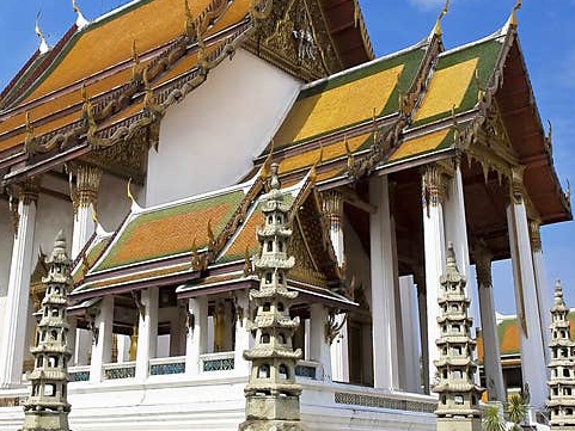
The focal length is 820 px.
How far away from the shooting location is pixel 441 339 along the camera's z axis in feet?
35.4

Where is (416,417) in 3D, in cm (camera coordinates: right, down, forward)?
(201, 315, 1281)

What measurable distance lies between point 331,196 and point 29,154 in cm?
639

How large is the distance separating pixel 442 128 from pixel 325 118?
3.61 m

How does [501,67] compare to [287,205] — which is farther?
[501,67]

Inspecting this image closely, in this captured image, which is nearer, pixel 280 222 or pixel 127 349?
pixel 280 222

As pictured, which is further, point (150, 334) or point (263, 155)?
point (263, 155)

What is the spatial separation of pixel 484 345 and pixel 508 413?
12.6 ft

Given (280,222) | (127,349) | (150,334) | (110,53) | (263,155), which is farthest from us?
(110,53)

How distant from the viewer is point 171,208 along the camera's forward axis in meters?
14.2

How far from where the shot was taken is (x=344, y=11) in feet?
72.0

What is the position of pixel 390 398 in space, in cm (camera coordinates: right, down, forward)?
(154, 275, 1232)

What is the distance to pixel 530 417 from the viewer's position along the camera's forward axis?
15.8 meters

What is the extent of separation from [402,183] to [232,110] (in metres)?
4.22

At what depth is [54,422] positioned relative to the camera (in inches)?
365

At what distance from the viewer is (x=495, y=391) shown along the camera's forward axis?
60.2 feet

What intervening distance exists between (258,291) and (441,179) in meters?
8.76

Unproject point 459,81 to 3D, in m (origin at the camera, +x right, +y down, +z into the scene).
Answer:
(3.51, -2.74, 16.88)

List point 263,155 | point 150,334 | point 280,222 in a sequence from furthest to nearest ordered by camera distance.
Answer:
1. point 263,155
2. point 150,334
3. point 280,222

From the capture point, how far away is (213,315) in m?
12.7

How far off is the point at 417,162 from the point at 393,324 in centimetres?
334

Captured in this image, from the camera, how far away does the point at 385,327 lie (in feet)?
53.2

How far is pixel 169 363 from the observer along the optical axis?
11867 mm
